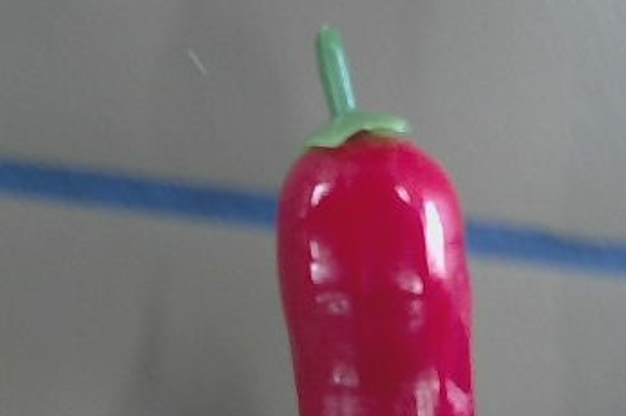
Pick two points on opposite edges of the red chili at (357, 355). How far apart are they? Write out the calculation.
Actual size: about 3.2 cm
Opposite edges: (294, 362), (469, 343)
Size in the image = sqrt((469 - 294)^2 + (362 - 343)^2) = 176 px
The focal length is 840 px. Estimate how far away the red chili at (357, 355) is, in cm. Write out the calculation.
Depth = focal length * actual size / size in the image = 840 * 3.2 / 176 = 15.3 cm
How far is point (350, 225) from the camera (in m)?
0.144
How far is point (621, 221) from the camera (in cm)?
25.0
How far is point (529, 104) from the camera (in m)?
0.251
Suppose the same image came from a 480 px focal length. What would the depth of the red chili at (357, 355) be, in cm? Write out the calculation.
Depth = focal length * actual size / size in the image = 480 * 3.2 / 176 = 8.7 cm
